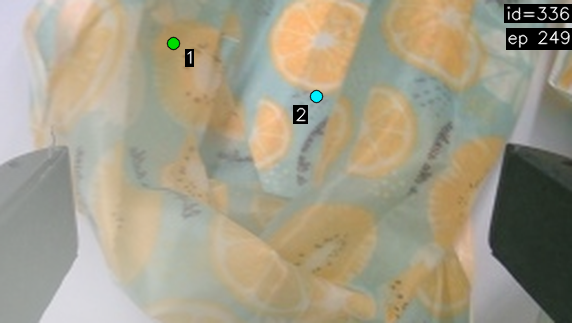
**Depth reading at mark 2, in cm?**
22.6 cm

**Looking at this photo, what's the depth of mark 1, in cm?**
18.1 cm

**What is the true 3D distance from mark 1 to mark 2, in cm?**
7.4 cm

